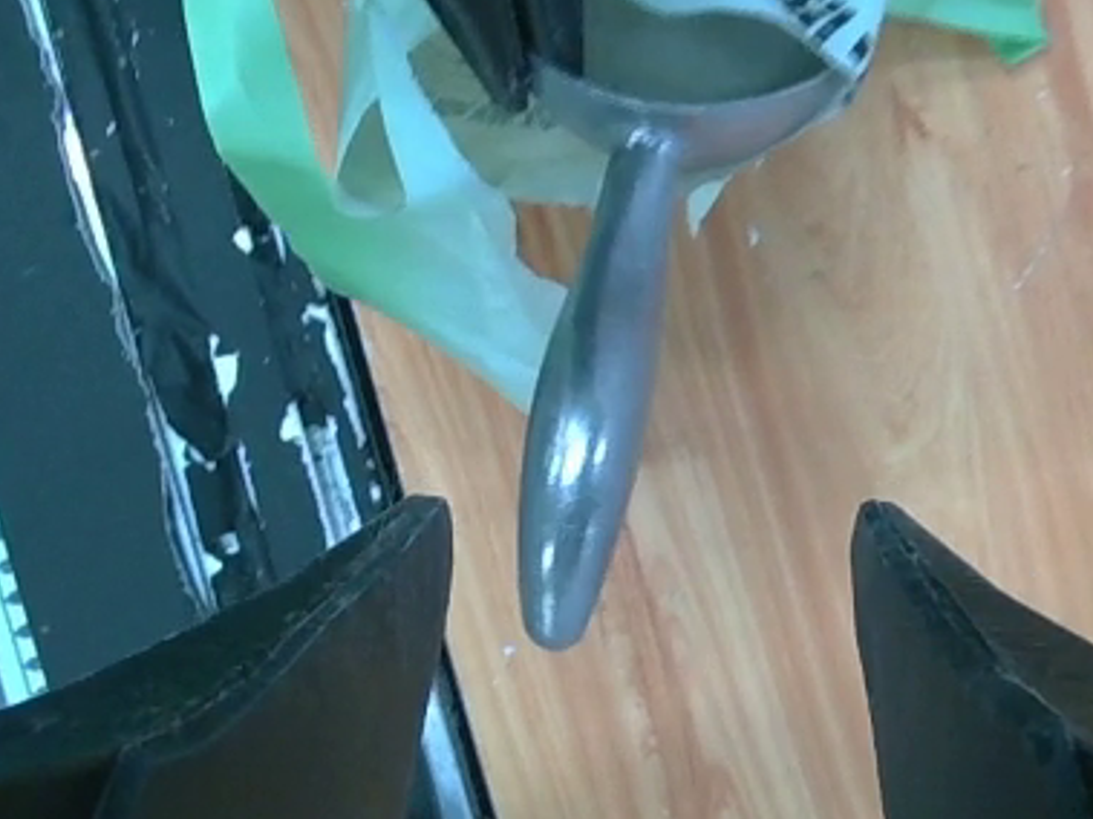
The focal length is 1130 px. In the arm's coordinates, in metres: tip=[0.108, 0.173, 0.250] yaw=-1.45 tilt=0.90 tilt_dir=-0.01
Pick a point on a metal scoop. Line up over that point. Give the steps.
Metal scoop: pixel (638, 111)
Spot straight below the gripper: (625, 512)
Error right in the picture ≈ 0.005 m
Error up in the picture ≈ 0.071 m
Picture right, in the arm's axes = (cos(yaw), sin(yaw)) = (cos(-1.45), sin(-1.45)) = (0.121, -0.993)
Picture up, in the arm's axes = (-sin(yaw), cos(yaw)) = (0.993, 0.121)
Move = error right × picture right + error up × picture up = 0.005 × (0.121, -0.993) + 0.071 × (0.993, 0.121) = (0.071, 0.004) m
Target = tip + move = (0.108, 0.173) + (0.071, 0.004) = (0.179, 0.177) m
Length of the move = √(0.071² + 0.004²) = 0.071 m
Already lined up (within 0.02 m)? 0.071 ≥ 0.02, so no
